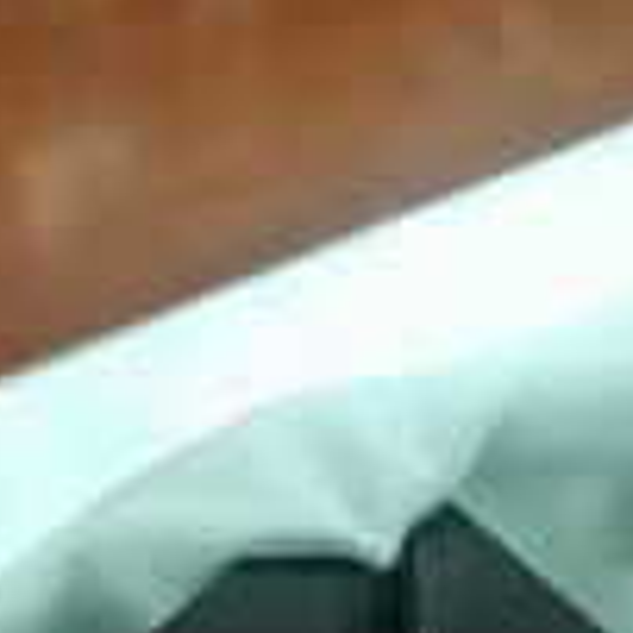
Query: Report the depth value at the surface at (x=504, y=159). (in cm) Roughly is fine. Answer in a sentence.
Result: The distance between the camera and the surface at (x=504, y=159) comes out to 110 cm.
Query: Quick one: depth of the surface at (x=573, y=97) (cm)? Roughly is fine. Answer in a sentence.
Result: In camera coordinates, the surface at (x=573, y=97) has a depth of 115 cm.
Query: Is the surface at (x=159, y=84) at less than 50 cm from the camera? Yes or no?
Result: No.
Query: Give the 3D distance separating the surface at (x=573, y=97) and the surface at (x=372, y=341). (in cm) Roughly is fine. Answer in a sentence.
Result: A straight line from the surface at (x=573, y=97) to the surface at (x=372, y=341) would be 31 cm long.
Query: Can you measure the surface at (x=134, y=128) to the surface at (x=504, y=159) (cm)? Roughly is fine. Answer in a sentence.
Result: Taking depth into account, the surface at (x=134, y=128) and the surface at (x=504, y=159) are 27 cm apart.
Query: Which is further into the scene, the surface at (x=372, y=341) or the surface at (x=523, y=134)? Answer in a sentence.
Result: Of the surface at (x=372, y=341) and the surface at (x=523, y=134), the one sitting further away is the surface at (x=523, y=134).
